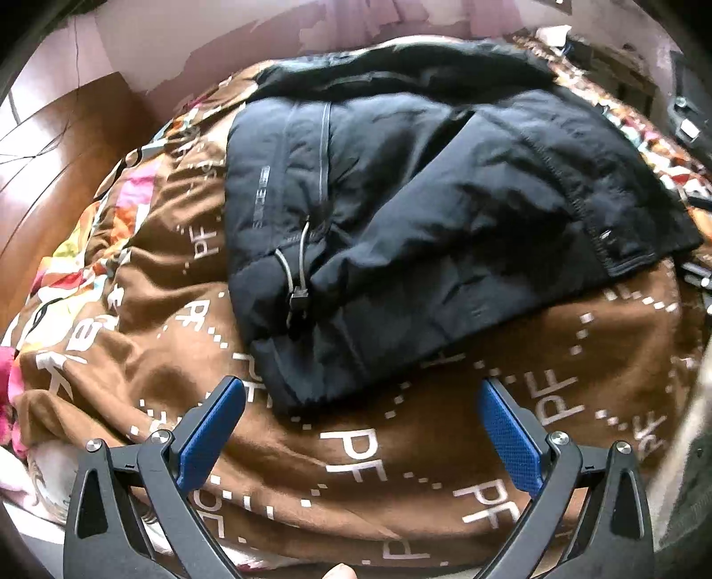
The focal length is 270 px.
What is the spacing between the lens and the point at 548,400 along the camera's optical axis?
0.103 m

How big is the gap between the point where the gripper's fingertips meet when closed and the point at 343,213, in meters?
0.093

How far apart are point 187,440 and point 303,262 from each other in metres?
0.096

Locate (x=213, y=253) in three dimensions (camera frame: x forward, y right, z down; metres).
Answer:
(0.208, -0.123, -0.041)

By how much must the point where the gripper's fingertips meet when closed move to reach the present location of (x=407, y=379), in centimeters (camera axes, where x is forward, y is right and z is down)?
(0.2, 2.6, 0.5)

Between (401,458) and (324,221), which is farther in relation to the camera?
(324,221)

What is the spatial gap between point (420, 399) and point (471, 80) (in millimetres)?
319

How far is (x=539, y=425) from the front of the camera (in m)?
0.069

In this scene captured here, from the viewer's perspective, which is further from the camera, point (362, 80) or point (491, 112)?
point (362, 80)

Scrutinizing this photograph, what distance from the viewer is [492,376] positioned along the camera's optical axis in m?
0.118

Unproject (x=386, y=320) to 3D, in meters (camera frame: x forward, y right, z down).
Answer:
(0.113, 0.012, 0.008)

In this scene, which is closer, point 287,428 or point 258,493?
point 258,493

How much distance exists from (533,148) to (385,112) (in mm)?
123

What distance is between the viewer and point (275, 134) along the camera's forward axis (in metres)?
0.191

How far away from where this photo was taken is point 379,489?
10.5cm

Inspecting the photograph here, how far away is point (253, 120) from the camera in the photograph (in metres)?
0.214

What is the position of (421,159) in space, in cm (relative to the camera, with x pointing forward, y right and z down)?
(16.3, 4.3, -9.5)

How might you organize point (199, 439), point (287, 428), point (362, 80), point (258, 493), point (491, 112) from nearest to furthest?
point (199, 439) → point (258, 493) → point (287, 428) → point (491, 112) → point (362, 80)

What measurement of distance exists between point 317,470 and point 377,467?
0.028m

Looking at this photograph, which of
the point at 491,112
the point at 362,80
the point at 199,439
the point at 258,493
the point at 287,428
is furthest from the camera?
the point at 362,80

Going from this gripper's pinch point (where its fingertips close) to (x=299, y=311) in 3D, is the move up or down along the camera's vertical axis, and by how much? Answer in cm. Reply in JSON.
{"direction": "up", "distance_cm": 3.0}

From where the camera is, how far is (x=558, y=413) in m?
0.098

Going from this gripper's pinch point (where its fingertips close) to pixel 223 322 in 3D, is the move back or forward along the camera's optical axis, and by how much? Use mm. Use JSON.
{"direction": "forward", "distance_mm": 32}

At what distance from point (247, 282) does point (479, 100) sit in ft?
1.010

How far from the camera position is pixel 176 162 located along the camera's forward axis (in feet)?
1.354

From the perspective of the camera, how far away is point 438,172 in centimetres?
12.3

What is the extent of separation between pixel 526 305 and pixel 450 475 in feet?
0.284
